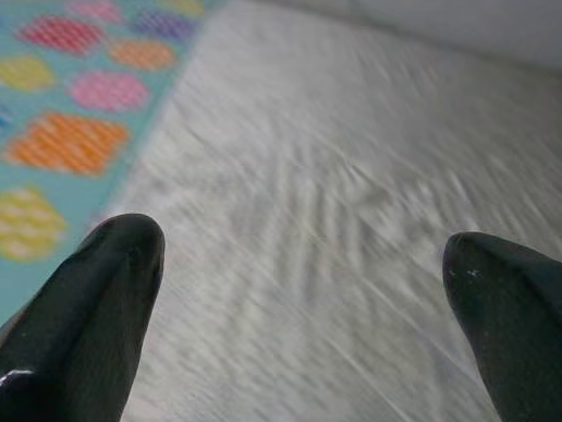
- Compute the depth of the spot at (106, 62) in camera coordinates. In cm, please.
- around 82 cm
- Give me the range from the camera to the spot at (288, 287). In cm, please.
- around 50 cm
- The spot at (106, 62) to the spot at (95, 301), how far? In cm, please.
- around 86 cm
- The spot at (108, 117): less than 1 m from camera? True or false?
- true
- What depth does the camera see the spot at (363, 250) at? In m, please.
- around 0.57 m
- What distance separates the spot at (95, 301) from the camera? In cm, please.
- around 7 cm
